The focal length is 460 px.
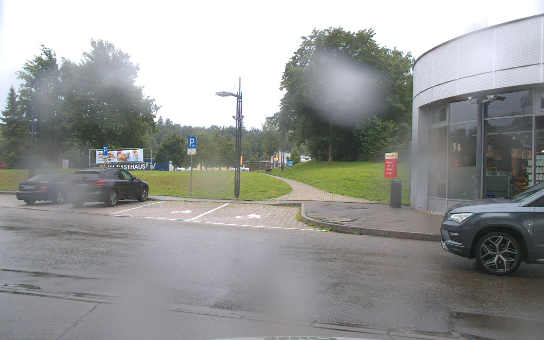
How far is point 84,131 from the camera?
2137 inches

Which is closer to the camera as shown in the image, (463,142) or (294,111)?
(463,142)

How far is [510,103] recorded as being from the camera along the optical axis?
15.6 metres

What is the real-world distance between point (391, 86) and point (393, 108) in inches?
267

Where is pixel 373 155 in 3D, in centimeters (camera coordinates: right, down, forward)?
(890, -107, 4212)

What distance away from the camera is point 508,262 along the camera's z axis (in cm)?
694

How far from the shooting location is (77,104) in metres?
49.9

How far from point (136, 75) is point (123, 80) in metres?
1.96

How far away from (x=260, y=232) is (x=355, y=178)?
60.9ft

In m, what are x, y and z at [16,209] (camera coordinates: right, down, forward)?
(-10.57, 1.65, 18.56)

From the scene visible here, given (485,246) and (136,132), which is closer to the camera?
(485,246)

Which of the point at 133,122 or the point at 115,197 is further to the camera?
the point at 133,122

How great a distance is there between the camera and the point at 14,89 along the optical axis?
4681cm

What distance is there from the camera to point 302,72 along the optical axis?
41.2 m

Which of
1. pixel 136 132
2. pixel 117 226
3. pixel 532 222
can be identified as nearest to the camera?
pixel 532 222

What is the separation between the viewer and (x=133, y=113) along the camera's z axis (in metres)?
54.9

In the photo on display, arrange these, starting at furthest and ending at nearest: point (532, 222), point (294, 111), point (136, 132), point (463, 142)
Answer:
point (136, 132) > point (294, 111) > point (463, 142) > point (532, 222)

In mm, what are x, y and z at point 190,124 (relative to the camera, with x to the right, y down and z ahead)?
(-4743, -2221, 25131)

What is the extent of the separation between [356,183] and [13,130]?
1427 inches

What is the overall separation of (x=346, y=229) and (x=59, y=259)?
6.67m

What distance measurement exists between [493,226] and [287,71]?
126ft

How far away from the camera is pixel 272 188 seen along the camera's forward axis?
25317mm

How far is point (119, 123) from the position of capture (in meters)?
50.6
